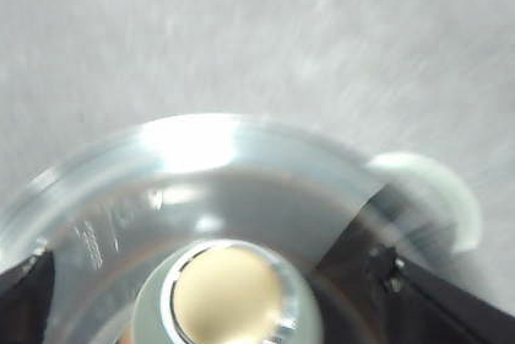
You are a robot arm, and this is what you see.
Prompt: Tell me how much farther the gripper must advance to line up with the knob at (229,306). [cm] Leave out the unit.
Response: 4.4

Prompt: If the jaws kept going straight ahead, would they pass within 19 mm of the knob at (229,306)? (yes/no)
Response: No

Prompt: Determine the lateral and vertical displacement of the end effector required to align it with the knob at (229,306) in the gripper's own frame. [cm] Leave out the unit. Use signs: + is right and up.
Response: (0.6, -4.3)

